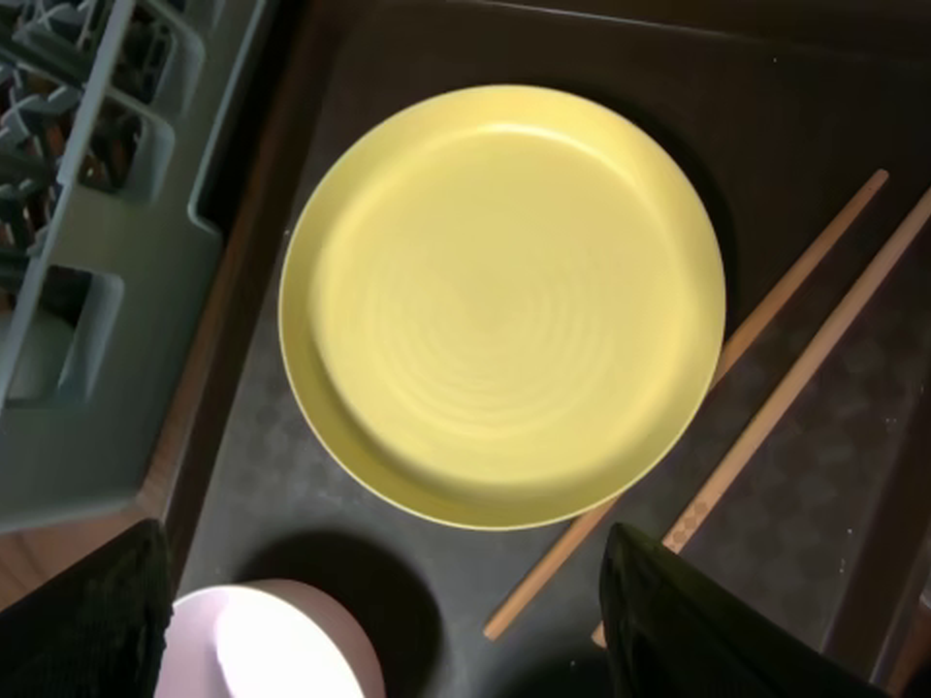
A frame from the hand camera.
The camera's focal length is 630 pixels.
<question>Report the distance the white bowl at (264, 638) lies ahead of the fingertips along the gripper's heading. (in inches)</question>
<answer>5.5 in forward.</answer>
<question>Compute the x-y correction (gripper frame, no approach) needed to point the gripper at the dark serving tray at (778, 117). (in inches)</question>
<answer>Move the gripper 6.1 in right and 2.0 in up.</answer>
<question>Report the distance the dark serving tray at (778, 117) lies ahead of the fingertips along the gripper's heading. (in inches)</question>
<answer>7.5 in forward.</answer>
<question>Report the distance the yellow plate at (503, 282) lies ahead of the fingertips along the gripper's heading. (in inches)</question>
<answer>7.6 in forward.</answer>
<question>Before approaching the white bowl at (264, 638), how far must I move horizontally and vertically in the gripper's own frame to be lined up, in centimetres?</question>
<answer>The in-plane displacement from the gripper axis to the white bowl at (264, 638) amounts to 5.5 cm left and 17.8 cm down.</answer>
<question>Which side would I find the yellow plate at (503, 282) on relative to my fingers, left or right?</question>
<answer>I'm going with right.</answer>
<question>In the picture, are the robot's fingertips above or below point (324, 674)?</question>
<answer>The robot's fingertips appear above point (324, 674) in the picture.</answer>
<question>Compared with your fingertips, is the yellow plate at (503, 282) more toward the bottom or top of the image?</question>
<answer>The yellow plate at (503, 282) is nearer the top of the image than the fingertips.</answer>
